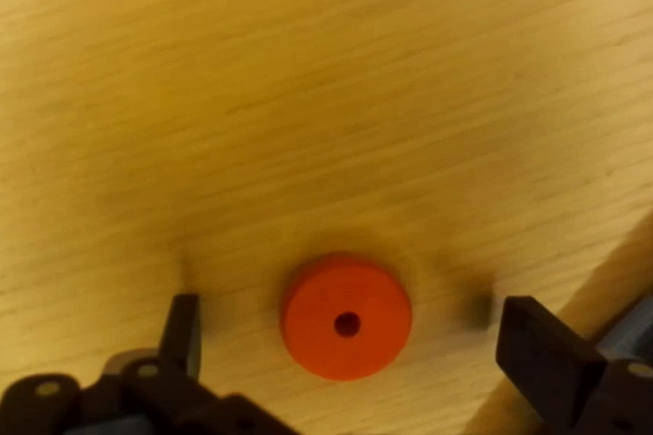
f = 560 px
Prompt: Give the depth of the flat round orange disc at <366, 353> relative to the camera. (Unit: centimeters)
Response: 15.7 cm

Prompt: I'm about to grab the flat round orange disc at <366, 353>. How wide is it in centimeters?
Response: 3.6 cm

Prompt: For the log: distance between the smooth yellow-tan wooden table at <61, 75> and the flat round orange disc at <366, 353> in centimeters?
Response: 11.0 cm

